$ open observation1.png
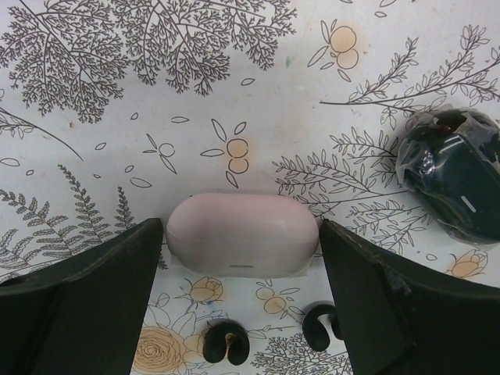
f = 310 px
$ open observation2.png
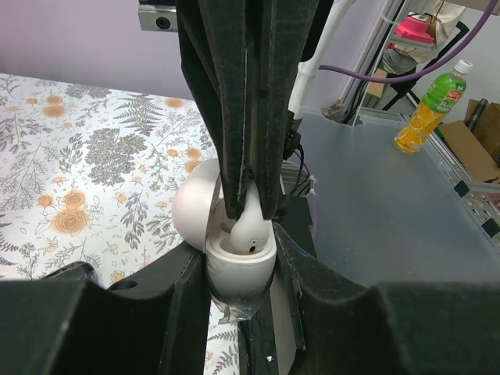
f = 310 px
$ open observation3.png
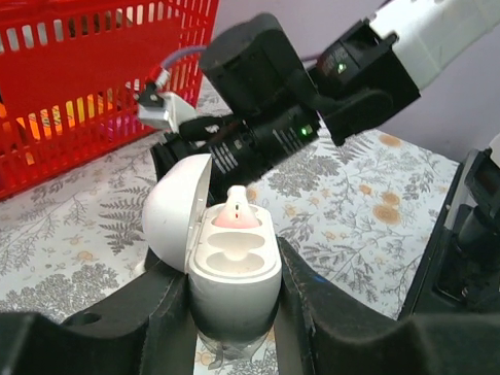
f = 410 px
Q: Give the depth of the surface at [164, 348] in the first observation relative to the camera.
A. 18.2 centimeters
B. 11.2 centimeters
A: A. 18.2 centimeters
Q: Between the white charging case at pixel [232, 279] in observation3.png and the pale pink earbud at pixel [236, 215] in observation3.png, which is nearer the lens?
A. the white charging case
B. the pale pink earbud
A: A. the white charging case
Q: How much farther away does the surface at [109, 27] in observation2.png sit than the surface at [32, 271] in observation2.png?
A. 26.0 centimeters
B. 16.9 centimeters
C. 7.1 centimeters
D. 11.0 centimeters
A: A. 26.0 centimeters
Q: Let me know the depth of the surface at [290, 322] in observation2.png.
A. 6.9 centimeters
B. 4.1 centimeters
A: A. 6.9 centimeters
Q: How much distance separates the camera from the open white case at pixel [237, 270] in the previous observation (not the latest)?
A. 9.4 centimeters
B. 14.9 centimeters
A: A. 9.4 centimeters
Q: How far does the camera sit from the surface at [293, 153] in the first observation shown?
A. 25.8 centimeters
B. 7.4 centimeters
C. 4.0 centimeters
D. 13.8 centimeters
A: D. 13.8 centimeters
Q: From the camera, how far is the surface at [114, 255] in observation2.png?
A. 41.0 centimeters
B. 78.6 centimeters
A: A. 41.0 centimeters
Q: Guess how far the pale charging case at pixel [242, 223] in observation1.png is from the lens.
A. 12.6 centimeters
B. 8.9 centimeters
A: A. 12.6 centimeters
